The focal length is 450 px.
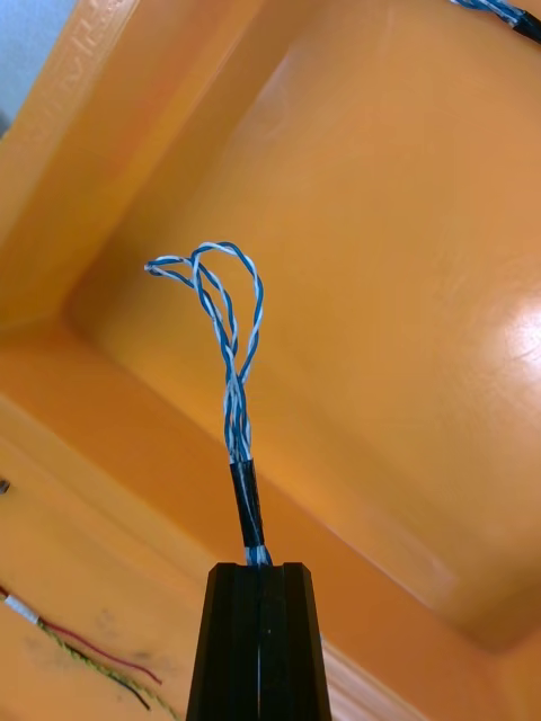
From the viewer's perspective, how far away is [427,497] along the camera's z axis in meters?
0.22

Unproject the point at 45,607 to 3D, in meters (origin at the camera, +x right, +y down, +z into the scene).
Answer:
(-0.134, 0.154, 0.273)

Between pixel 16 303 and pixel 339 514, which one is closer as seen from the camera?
pixel 16 303

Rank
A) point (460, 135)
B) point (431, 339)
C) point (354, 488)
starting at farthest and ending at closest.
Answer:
point (354, 488) > point (431, 339) > point (460, 135)

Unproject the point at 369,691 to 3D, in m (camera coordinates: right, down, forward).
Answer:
(0.044, 0.135, 0.180)

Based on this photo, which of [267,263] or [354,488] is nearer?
[267,263]

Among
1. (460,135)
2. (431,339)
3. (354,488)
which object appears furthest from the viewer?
(354,488)

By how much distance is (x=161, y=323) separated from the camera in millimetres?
214

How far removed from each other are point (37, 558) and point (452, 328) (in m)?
0.26

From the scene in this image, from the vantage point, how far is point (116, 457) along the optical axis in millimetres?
176

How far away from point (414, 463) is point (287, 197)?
0.14 metres

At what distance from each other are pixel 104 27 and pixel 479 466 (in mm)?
228

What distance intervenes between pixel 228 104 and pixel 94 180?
0.07 m

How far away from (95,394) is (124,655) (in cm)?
18.9

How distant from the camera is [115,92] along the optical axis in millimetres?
140

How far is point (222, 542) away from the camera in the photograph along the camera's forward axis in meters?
0.18

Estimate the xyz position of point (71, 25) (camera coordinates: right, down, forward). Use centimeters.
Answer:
(-5.4, -9.5, 12.5)

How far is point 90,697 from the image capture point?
0.955 feet

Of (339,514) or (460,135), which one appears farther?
(339,514)

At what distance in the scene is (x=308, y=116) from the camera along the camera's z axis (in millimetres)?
181

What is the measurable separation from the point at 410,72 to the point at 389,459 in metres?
0.17

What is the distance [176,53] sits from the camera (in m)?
0.15

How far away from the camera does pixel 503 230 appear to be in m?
0.18
